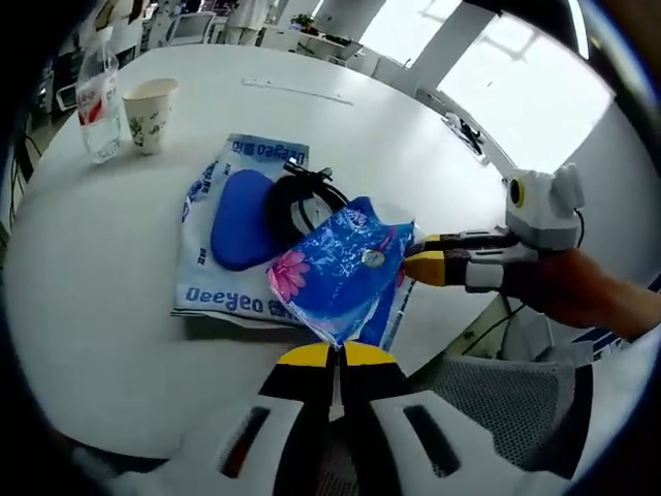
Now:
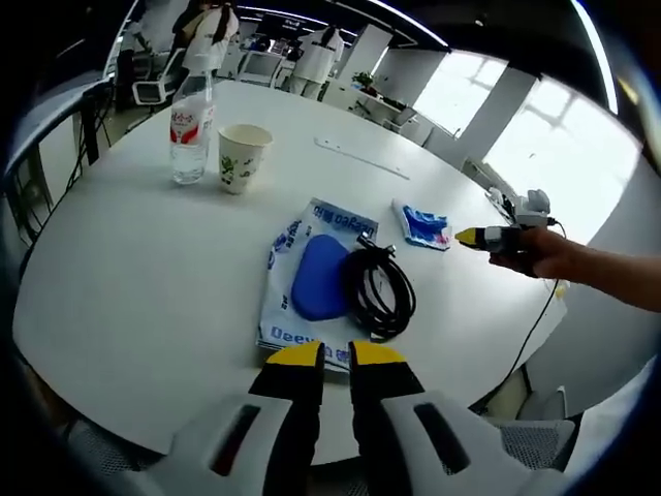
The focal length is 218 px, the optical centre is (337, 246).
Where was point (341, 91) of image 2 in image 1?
[280, 35]
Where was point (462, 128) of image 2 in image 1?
[412, 58]
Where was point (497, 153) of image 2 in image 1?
[451, 80]
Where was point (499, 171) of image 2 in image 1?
[455, 98]
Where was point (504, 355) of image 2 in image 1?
hidden
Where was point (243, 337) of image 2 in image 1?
[164, 308]
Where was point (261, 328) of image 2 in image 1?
[177, 292]
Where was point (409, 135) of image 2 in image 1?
[355, 68]
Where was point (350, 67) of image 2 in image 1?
[289, 12]
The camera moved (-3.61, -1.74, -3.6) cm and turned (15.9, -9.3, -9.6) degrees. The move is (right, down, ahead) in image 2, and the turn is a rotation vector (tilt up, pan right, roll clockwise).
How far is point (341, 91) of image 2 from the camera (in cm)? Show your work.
Same point in image 1: (280, 35)
Lens distortion: too large to triangulate
Depth ~ 255.2 cm
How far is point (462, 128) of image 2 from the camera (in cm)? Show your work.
Same point in image 1: (412, 58)
Lens distortion: too large to triangulate
Depth ~ 261.6 cm
